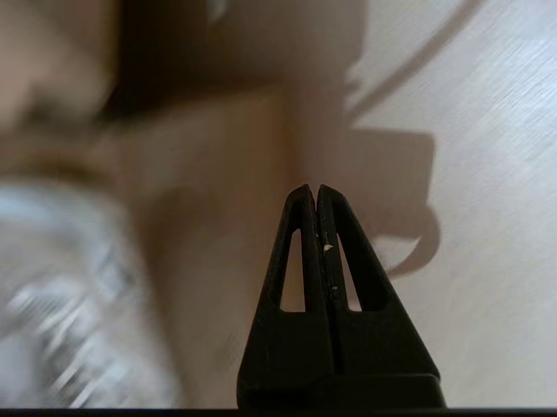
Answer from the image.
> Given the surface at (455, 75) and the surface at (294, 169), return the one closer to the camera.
surface at (455, 75)
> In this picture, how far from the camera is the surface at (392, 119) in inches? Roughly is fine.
7
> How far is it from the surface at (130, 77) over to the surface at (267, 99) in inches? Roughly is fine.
3
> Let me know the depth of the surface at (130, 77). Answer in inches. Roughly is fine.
8
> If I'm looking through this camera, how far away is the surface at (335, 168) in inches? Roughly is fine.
7
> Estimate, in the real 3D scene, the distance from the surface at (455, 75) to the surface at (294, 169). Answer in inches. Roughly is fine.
3
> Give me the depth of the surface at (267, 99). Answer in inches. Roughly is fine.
7
